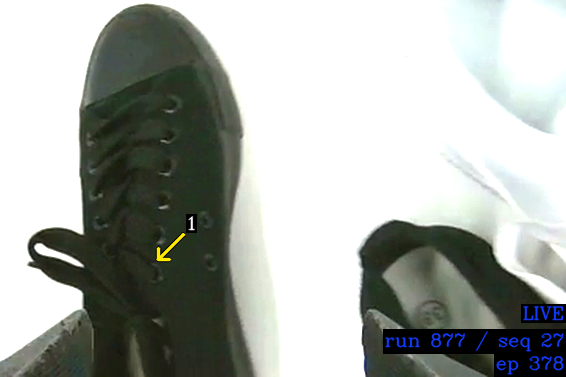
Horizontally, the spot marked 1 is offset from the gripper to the left.
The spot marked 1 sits 271 mm from the camera.
